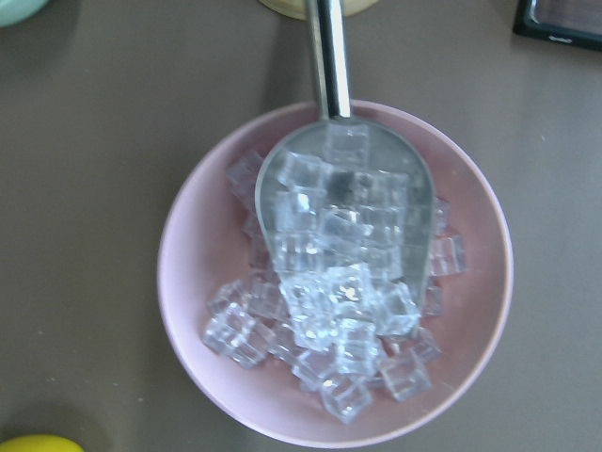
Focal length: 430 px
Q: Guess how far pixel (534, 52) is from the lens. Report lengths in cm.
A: 33.7 centimeters.
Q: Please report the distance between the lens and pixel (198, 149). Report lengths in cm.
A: 34.6 centimeters.
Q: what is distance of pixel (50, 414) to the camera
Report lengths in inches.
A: 14.0 inches.
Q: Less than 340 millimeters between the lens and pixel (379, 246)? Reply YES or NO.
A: YES.
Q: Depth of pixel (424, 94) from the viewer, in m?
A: 0.340 meters.
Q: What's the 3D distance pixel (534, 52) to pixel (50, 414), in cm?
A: 48.4 centimeters.
